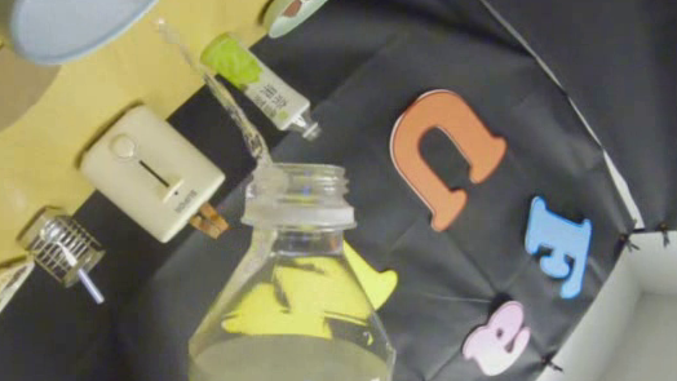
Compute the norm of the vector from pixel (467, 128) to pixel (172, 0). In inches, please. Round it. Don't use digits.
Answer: thirty-one inches
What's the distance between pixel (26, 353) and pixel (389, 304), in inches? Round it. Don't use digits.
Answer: thirty-three inches
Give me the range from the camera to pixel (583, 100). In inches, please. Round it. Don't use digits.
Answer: forty-two inches
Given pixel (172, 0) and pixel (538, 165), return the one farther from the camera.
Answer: pixel (538, 165)
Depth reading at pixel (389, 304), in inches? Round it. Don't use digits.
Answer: thirty-eight inches
